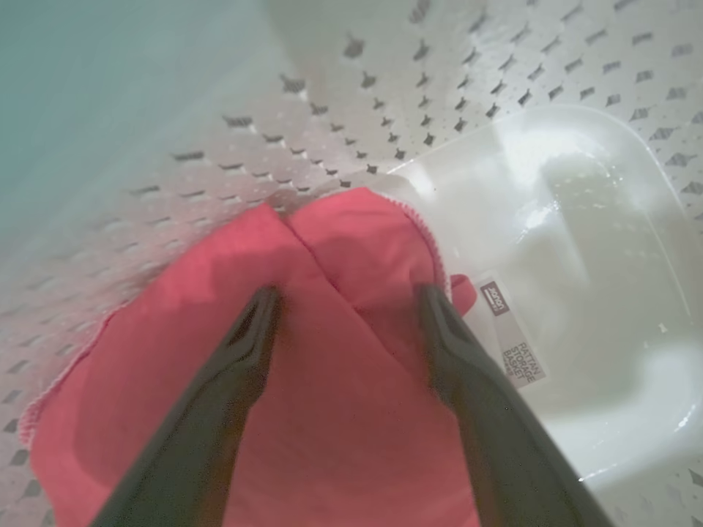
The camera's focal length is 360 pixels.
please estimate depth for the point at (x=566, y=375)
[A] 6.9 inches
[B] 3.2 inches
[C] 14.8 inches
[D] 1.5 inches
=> A
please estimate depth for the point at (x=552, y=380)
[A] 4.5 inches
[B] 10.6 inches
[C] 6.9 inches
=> C
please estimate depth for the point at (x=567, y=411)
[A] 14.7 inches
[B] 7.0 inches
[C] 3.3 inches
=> B
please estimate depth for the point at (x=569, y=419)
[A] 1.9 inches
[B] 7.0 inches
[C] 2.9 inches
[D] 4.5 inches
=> B
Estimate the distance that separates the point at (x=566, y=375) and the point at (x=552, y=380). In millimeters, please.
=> 8 millimeters
